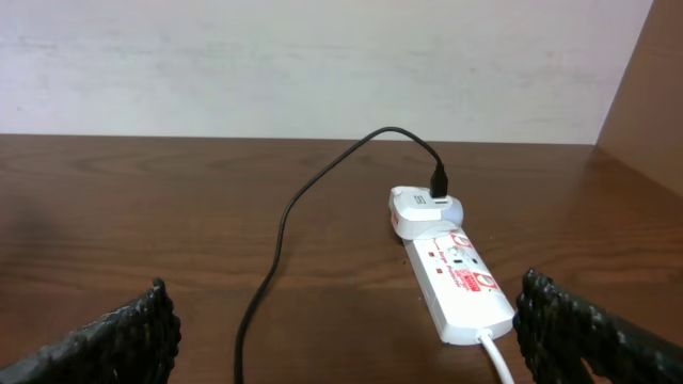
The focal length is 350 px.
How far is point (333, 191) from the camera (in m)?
0.467
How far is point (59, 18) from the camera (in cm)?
49.1
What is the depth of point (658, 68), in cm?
53.3
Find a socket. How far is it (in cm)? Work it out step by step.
Location: (454, 278)
Endpoints: (425, 299), (490, 273)
Apparent span = sqrt((490 - 425)^2 + (299 - 273)^2) = 70 px
True span: about 6.3 cm
Depth = focal length * true span / apparent span = 350 * 6.3 / 70 = 31.5 cm
